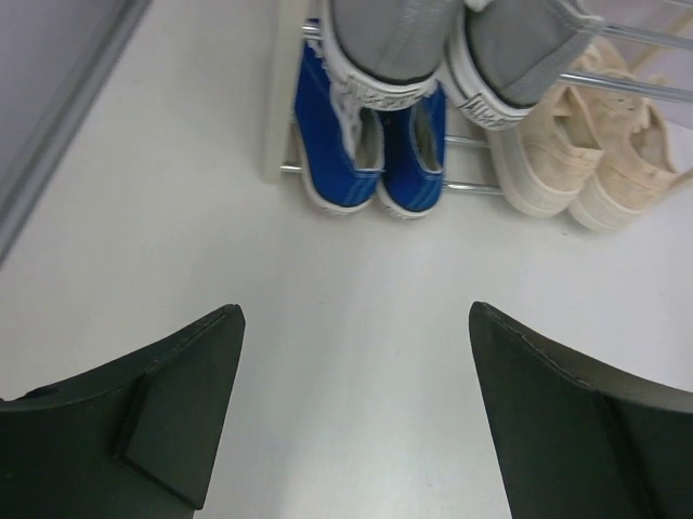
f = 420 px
### Which wording, farther from or closer to, turns 'the beige sneaker at (547,156) is ___ the lens than the grey sneaker at (509,51)' into an incorrect statement?
closer to

### Is the beige sneaker at (547,156) less or more of a hazard to an arm working on the left side of the view than to one on the right?
less

